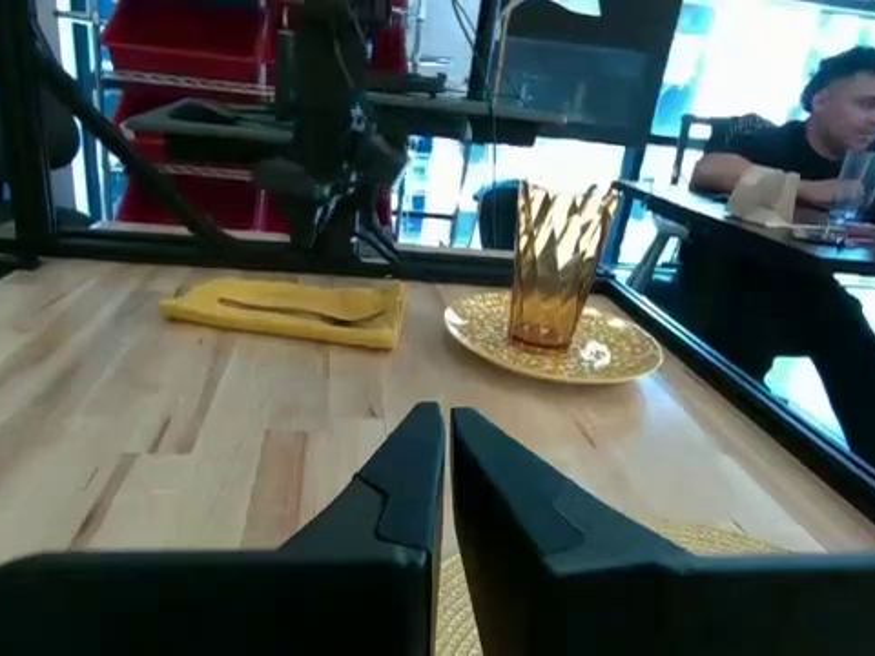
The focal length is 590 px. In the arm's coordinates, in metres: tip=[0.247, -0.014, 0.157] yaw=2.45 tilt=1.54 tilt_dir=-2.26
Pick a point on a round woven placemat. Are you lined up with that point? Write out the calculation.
Round woven placemat: pixel (706, 540)
Where the gripper would land if lowered vertically: below the image
Error right in the image ≈ 0.197 m
Error up in the image ≈ 0.185 m
Image right, in the arm's axes = (cos(yaw), sin(yaw)) = (cos(2.45), sin(2.45)) = (-0.770, 0.638)
Image up, in the arm's axes = (-sin(yaw), cos(yaw)) = (-0.638, -0.770)
Move = error right · image right + error up · image up = 0.197 · (-0.770, 0.638) + 0.185 · (-0.638, -0.770) = (-0.270, -0.017) m
New position = tip + move = (0.247, -0.014) + (-0.270, -0.017) = (-0.023, -0.031) m
Length of the move = √((-0.270)² + (-0.017)²) = 0.271 m
Lined up (within 0.02 m)? 0.271 ≥ 0.02, so no
